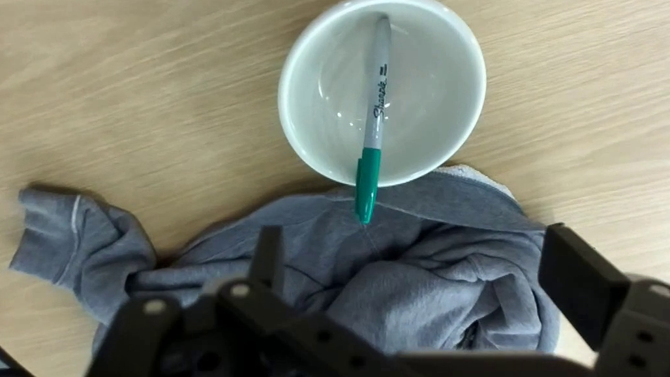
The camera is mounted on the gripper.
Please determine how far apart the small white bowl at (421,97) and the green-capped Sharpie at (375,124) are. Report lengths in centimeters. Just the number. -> 5.3
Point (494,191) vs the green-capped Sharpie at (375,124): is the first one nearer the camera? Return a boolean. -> false
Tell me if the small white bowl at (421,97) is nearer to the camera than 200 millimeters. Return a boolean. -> false
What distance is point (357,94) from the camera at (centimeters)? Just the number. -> 35.3
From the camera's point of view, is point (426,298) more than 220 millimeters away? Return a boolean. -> true
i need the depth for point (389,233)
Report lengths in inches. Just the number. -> 16.9
